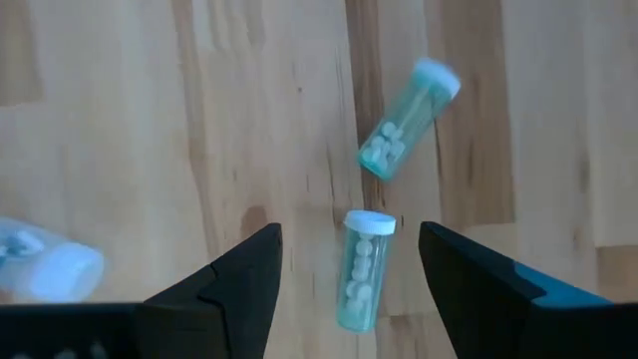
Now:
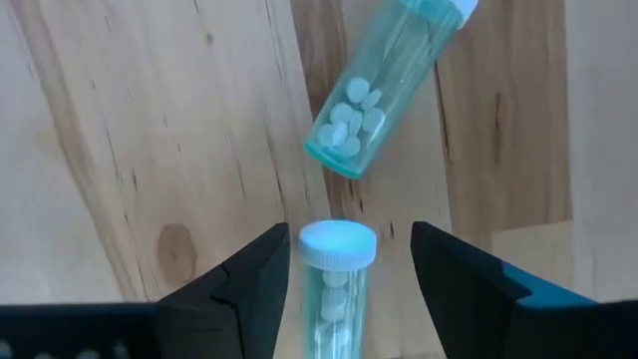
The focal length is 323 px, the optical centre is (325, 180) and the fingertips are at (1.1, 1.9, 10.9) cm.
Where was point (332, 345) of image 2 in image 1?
[357, 299]
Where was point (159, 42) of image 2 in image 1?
[268, 89]
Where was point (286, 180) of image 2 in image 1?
[337, 183]
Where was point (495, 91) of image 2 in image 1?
[470, 139]
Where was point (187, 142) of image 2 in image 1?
[274, 152]
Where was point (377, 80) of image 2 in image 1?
[401, 125]
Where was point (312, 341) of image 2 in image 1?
[345, 294]
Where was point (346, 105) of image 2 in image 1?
[381, 137]
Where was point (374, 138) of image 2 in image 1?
[397, 159]
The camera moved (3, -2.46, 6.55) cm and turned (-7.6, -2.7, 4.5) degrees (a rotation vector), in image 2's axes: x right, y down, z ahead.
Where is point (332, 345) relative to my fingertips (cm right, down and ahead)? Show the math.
In image 1: (357, 299)
Lens distortion: small
With the camera's turn undone = (357, 299) rotated by (7.6, 2.7, -4.5) degrees = (378, 250)
Parallax in y = 250 − 345 = -95 px
Pixels from centre = 250 − 180 = 70 px
Depth = (focal length × move down − pixels from centre × move ahead) ÷ parallax = (323 × (-2.46) − 70 × 6.55) ÷ (-95) = (-794.58 − 458.5) ÷ (-95) = -1253.08 ÷ (-95) = 13.2 cm
Right of the camera = (x − centre x) × depth ÷ focal length = (332 − 325) × 13.2 ÷ 323 = 0.3 cm
Down from the camera = (y − centre y) × depth ÷ focal length = (345 − 180) × 13.2 ÷ 323 = 6.7 cm
From the fingertips = (right, down, depth) − fingertips = (0.3, 6.7, 13.2) − (1.1, 1.9, 10.9) = (-0.8, 4.8, 2.3) cm
Is that point where the fingertips would close? no
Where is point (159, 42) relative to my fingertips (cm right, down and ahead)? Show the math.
In image 1: (268, 89)
Lens distortion: small
With the camera's turn undone = (268, 89) rotated by (7.6, 2.7, -4.5) degrees = (272, 46)
Parallax in x = 272 − 159 = 113 px
Pixels from centre = 272 − 325 = -53 px
Depth = (focal length × move right − pixels from centre × move ahead) ÷ parallax = (323 × 3 − (-53) × 6.55) ÷ 113 = (969 − (-347.15)) ÷ 113 = 1316.15 ÷ 113 = 11.6 cm
Right of the camera = (x − centre x) × depth ÷ focal length = (159 − 325) × 11.6 ÷ 323 = -6.0 cm
Down from the camera = (y − centre y) × depth ÷ focal length = (42 − 180) × 11.6 ÷ 323 = -5.0 cm
From the fingertips = (right, down, depth) − fingertips = (-6.0, -5.0, 11.6) − (1.1, 1.9, 10.9) = (-7.1, -6.9, 0.7) cm
Is that point where the fingertips would close? no
